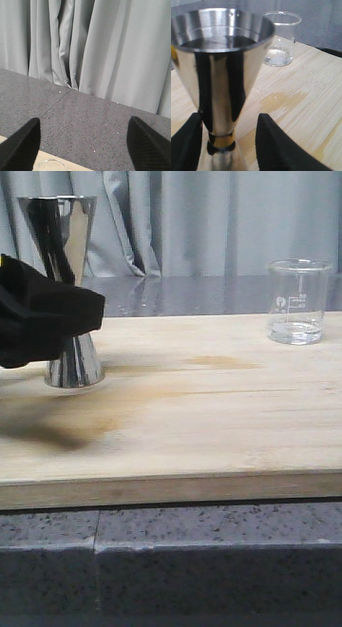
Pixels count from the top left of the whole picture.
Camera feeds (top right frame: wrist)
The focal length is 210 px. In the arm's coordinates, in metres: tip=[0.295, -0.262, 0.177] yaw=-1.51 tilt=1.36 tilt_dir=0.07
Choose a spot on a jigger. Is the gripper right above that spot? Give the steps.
Jigger: pixel (218, 60)
Where the gripper would land: (229, 127)
Error right in the image ≈ -0.003 m
Error up in the image ≈ -0.024 m (as if seen from straight overhead; perspective puts the point's pixel above the landing spot)
Image right, in the arm's axes = (cos(yaw), sin(yaw)) = (cos(-1.51), sin(-1.51)) = (0.061, -0.998)
Image up, in the arm's axes = (-sin(yaw), cos(yaw)) = (0.998, 0.061)
Move = error right × image right + error up × image up = -0.003 × (0.061, -0.998) + (-0.024) × (0.998, 0.061) = (-0.024, 0.002) m
New position = tip + move = (0.295, -0.262) + (-0.024, 0.002) = (0.271, -0.260) m
Distance to move = √((-0.024)² + 0.002²) = 0.024 m
Lined up (within 0.02 m)? 0.024 ≥ 0.02, so no
